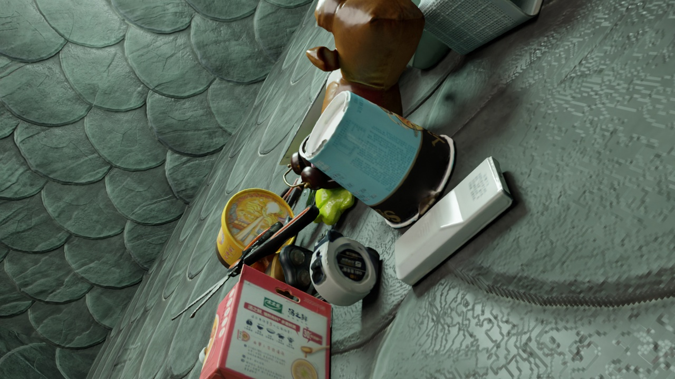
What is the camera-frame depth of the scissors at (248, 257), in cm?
63.2
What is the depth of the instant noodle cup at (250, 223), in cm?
79.2
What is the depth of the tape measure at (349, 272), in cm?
47.7
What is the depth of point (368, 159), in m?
0.43
